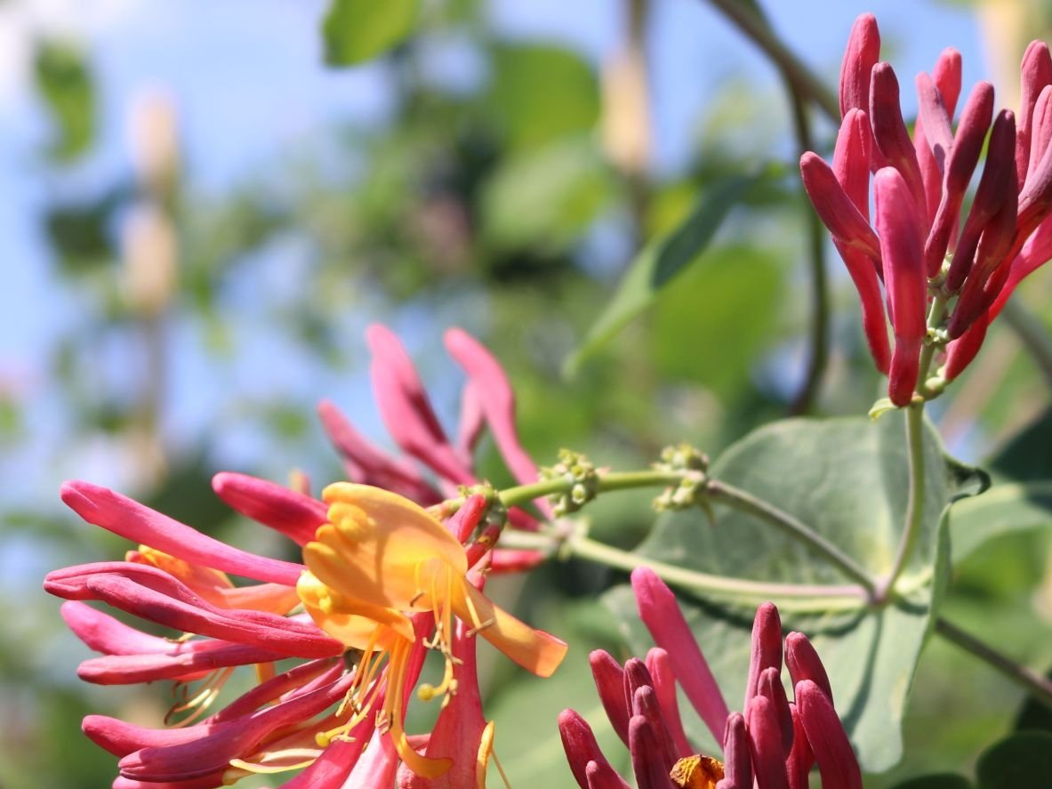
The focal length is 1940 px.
(1) If you measured the magenta flower bud at (902, 279) with a tape, what would you get along its longest side, in cm?
Solution: 3.0 cm
(2) The yellow corolla: how wide, in cm?
Solution: 1.9 cm
(3) What's the depth to the magenta flower bud at (902, 279), in cm?
Solution: 24.9 cm
(4) How wide is the magenta flower bud at (902, 279) where the fingers would close on it, in cm?
Solution: 0.5 cm
